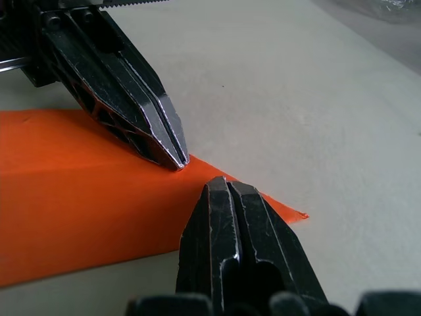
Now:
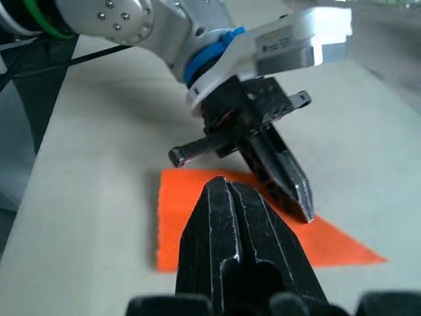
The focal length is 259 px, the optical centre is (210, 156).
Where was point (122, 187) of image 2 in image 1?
out of view
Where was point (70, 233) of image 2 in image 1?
out of view
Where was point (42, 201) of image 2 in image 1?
out of view
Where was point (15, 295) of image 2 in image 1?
out of view
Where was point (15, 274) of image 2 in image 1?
out of view
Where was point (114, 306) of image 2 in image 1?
out of view
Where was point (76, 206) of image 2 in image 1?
out of view
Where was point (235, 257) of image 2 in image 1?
on the gripper
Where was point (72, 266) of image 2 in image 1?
out of view
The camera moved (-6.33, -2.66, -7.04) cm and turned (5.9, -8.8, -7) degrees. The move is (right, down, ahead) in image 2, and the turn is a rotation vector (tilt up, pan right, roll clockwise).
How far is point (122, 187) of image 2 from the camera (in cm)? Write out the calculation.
In image 1: out of view, so can't triangulate
Depth by eye ~ 18.7 cm
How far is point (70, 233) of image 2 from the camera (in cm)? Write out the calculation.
In image 1: out of view, so can't triangulate
Depth by eye ~ 15.9 cm
